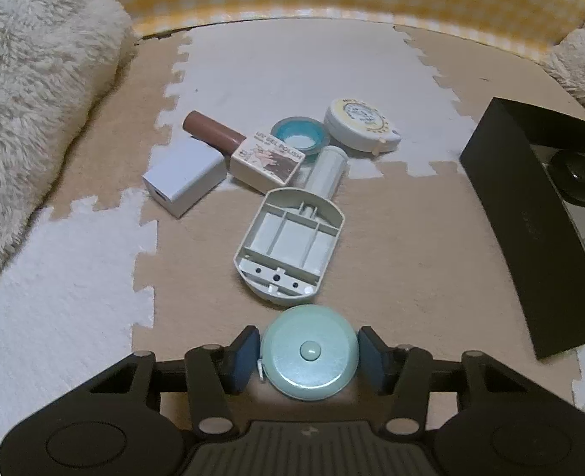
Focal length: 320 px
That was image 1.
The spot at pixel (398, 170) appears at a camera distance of 0.228 m.
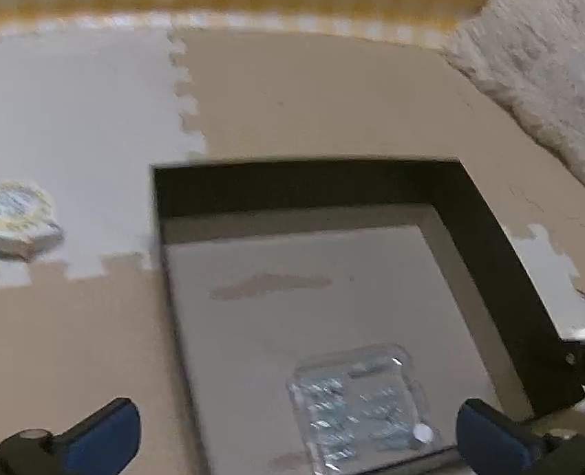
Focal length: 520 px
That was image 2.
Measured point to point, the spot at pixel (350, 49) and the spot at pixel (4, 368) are 0.460 m apart.
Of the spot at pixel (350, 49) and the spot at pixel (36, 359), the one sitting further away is the spot at pixel (350, 49).
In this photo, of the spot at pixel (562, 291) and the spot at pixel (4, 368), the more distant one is the spot at pixel (562, 291).
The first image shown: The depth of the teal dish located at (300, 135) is 0.230 m.
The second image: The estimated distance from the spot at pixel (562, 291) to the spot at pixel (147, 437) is 0.330 m.
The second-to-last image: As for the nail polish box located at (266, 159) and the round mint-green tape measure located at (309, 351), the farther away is the nail polish box.
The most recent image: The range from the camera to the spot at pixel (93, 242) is 0.310 m.
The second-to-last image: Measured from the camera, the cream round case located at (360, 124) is 0.215 m away.
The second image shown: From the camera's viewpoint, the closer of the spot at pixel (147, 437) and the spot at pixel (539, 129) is the spot at pixel (147, 437).
